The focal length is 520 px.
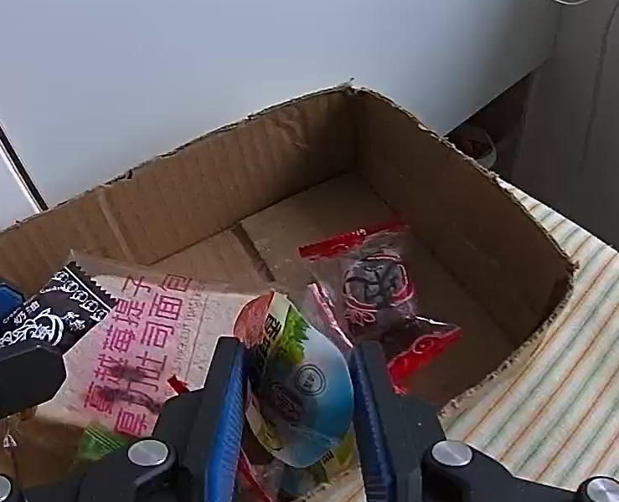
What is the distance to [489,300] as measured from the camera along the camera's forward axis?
236 mm

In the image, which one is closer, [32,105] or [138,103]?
[32,105]

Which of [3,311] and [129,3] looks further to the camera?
[129,3]

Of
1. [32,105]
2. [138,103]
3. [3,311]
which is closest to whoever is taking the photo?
[3,311]

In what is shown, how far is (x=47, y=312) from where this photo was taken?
12.8 cm

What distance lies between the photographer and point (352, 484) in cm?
19.9

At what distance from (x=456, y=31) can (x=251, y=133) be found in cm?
27.5

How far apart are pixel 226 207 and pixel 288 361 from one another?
18.5 centimetres

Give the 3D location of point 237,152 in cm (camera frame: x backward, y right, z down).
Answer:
(-26.4, -3.7, -5.1)

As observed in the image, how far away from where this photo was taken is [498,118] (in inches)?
27.34

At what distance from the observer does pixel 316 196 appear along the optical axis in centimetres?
29.6

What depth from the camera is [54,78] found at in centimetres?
22.4

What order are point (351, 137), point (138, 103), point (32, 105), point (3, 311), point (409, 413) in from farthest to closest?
1. point (351, 137)
2. point (138, 103)
3. point (32, 105)
4. point (3, 311)
5. point (409, 413)

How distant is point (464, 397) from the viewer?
155 mm

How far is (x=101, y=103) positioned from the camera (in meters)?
0.251

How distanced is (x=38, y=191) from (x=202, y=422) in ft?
0.713

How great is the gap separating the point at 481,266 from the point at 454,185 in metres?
0.040

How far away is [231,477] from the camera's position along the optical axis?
85mm

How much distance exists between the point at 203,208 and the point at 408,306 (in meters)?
0.126

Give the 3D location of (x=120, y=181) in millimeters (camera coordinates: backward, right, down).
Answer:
(-239, -92, -34)

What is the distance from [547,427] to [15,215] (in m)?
0.282

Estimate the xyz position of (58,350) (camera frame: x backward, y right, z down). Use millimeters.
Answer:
(-119, -63, 26)

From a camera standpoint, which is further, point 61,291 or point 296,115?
point 296,115
